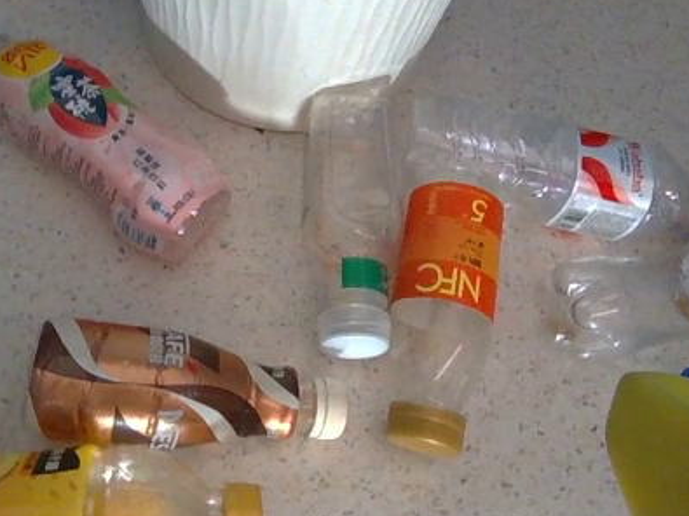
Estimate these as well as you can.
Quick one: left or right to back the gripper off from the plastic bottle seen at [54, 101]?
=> right
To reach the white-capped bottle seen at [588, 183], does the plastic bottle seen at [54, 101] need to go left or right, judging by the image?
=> right
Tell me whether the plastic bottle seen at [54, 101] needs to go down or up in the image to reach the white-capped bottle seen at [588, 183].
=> down
